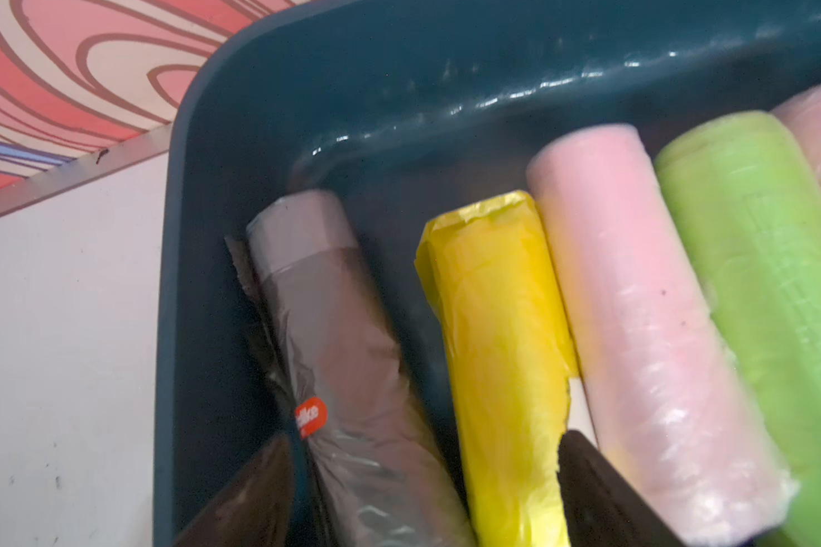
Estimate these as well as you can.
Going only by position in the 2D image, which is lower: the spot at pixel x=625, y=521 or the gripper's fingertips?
In the 2D image, the spot at pixel x=625, y=521 appears lower than the gripper's fingertips.
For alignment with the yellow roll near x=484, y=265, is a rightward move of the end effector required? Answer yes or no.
yes
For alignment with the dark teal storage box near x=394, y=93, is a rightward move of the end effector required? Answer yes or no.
no
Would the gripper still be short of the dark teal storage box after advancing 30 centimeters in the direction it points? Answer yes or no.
no
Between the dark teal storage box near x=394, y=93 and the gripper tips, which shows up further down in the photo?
In the photo, the gripper tips appear further down.
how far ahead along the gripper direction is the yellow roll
I'd say 5.9 centimeters.
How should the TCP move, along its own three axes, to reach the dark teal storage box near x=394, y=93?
The gripper should go 1.3 centimeters to the left, 6.6 centimeters up and 14.1 centimeters forward.
